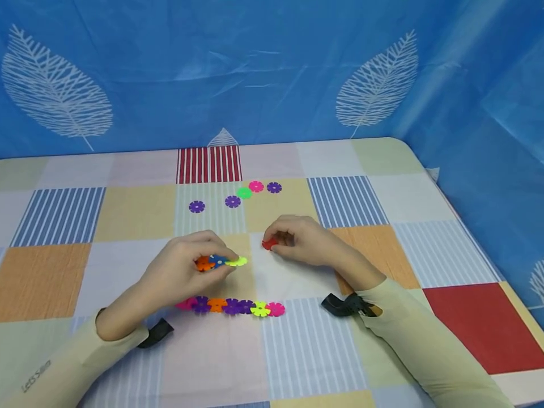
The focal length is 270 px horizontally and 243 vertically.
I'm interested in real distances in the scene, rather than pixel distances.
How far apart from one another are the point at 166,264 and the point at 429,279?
0.457 meters

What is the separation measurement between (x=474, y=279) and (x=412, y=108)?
0.430 meters

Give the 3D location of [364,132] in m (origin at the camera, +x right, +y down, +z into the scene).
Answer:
(0.234, -0.202, 0.705)

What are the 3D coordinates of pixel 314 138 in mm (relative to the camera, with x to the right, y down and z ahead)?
(104, -184, 683)

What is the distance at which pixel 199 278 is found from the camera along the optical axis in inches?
12.94

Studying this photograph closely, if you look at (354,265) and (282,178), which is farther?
(282,178)

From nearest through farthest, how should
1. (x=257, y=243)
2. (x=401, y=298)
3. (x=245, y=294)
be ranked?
1. (x=401, y=298)
2. (x=245, y=294)
3. (x=257, y=243)

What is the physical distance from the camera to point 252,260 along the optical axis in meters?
0.479

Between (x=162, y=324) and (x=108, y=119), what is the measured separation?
44.1cm

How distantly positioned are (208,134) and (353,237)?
1.309 ft

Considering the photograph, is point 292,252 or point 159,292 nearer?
point 159,292

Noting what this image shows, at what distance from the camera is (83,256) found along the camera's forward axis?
1.443ft

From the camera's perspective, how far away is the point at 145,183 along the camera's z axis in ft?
1.795

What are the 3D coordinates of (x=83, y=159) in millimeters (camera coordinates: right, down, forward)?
(-425, -112, 558)

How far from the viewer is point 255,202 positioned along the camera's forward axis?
0.560 metres

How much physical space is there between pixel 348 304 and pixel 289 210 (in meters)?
0.224

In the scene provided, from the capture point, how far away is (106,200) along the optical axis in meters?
0.514

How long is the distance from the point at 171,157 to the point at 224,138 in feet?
0.435

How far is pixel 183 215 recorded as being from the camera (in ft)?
1.697

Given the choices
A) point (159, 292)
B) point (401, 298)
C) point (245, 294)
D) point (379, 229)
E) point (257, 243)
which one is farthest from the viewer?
point (379, 229)

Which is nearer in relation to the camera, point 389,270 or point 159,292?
point 159,292

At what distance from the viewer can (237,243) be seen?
0.499m

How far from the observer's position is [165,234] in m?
0.491
